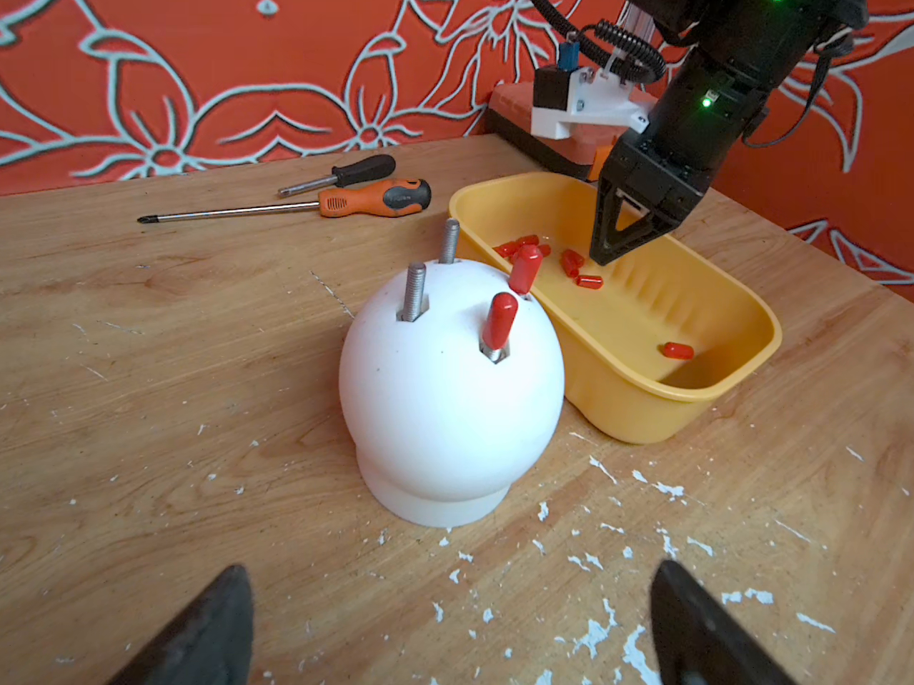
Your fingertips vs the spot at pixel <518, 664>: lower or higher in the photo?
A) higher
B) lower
A)
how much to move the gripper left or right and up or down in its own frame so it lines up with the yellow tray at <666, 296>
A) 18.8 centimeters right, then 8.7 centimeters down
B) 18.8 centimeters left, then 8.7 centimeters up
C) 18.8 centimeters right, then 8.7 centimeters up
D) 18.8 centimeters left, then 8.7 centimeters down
A)
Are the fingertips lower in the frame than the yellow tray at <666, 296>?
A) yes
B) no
A)
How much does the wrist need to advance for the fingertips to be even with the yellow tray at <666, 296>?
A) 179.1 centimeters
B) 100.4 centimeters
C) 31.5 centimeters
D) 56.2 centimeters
C)
